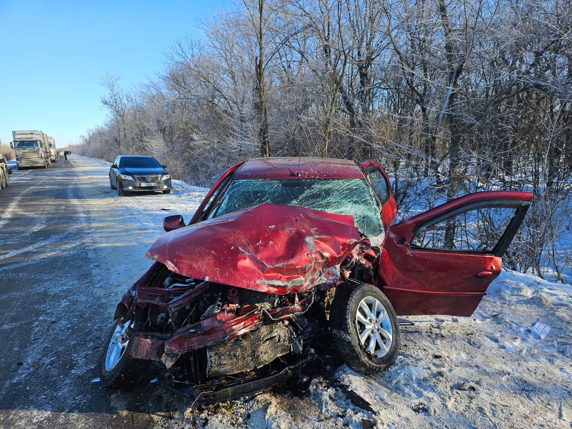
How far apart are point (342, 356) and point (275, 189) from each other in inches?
72.1

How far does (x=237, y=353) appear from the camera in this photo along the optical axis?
2229 millimetres

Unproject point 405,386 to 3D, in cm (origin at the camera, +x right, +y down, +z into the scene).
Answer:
(93, 134, 259)

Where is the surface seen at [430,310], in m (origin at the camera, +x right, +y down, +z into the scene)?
(1.37, 0.91, 3.19)

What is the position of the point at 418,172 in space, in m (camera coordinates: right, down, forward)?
(3.30, -1.04, 8.30)

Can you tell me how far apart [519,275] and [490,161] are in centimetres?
303

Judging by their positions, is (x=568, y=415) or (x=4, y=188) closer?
(x=568, y=415)

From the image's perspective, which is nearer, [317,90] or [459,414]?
[459,414]

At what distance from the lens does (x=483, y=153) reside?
7203 millimetres

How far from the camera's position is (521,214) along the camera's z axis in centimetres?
298

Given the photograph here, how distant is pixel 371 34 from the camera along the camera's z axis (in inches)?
423

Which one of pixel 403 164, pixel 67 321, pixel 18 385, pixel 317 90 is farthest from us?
pixel 317 90

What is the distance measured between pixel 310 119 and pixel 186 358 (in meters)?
10.2

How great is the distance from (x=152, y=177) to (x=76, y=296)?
10151 millimetres

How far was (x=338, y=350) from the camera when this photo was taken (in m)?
2.62

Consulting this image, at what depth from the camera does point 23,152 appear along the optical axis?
28.8 m

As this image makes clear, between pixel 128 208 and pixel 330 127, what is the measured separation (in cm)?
703

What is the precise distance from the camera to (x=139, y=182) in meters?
13.6

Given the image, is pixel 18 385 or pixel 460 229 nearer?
pixel 18 385

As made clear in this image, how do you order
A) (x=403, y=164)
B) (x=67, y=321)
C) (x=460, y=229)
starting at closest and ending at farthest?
(x=67, y=321), (x=460, y=229), (x=403, y=164)

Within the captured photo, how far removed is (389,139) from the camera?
8.76m

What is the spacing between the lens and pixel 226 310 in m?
2.20

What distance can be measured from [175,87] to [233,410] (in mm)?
20885
